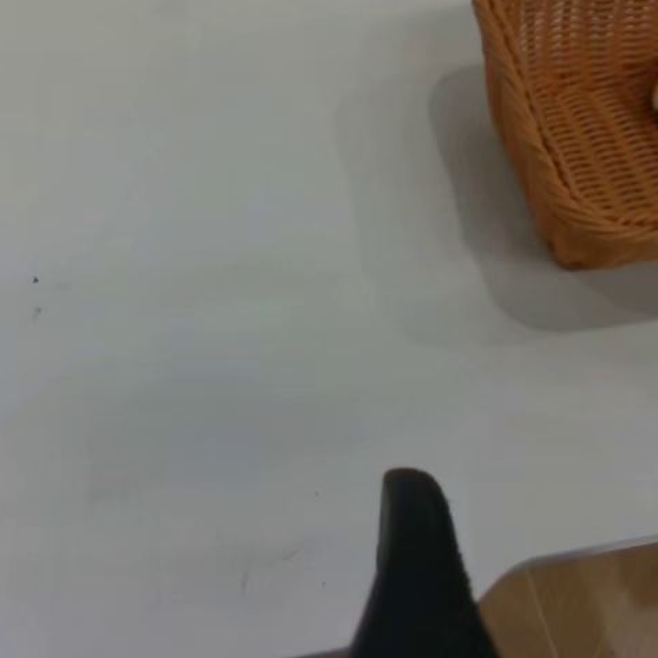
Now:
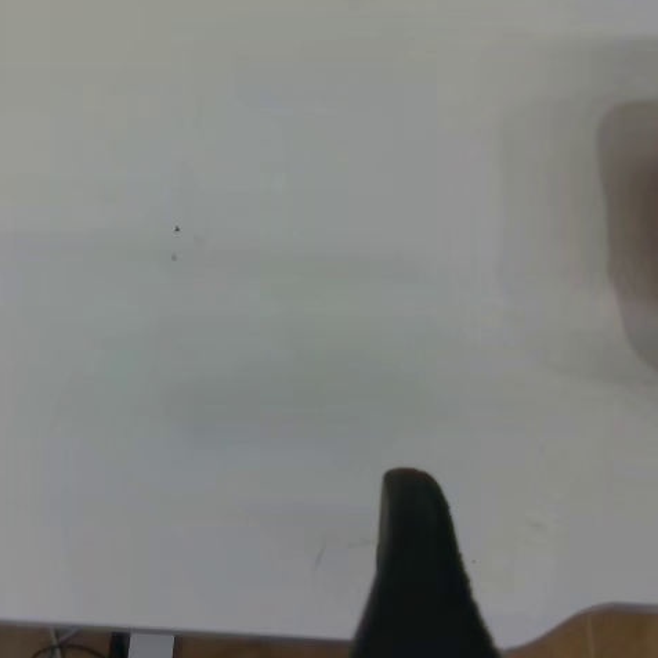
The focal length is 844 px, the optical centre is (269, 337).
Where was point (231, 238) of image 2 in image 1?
[92, 277]
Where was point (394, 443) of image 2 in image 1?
[295, 449]
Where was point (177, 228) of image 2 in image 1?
[35, 279]
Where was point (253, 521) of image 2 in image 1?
[171, 561]
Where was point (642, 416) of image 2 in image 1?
[521, 372]
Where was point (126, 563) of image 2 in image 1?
[48, 636]
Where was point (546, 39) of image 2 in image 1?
[362, 24]
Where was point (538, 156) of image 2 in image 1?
[377, 140]
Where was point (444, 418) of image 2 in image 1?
[338, 414]
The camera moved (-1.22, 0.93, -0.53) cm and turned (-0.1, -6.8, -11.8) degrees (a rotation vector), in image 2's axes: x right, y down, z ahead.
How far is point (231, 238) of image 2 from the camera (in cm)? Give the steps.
Match in image 1: (92, 277)
Lens distortion: small
Without the rotation = (92, 277) rotated by (0.1, 6.8, 11.8) degrees = (210, 252)
Parallax in x = 210 − 231 = -21 px
Pixels from centre = 210 − 269 = -59 px
Depth = (focal length × move right − pixels from centre × move ahead) / parallax = (844 × (-1.22) − (-59) × (-0.53)) / (-21) = (-1029.68 − 31.27) / (-21) = -1060.95 / (-21) = 50.5 cm
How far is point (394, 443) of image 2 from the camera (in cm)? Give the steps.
Match in image 1: (295, 449)
Lens distortion: small
Without the rotation = (295, 449) rotated by (0.1, 6.8, 11.8) degrees = (372, 462)
Parallax in x = 372 − 394 = -22 px
Pixels from centre = 372 − 269 = 103 px
Depth = (focal length × move right − pixels from centre × move ahead) / parallax = (844 × (-1.22) − 103 × (-0.53)) / (-22) = (-1029.68 − (-54.59)) / (-22) = -975.09 / (-22) = 44.3 cm
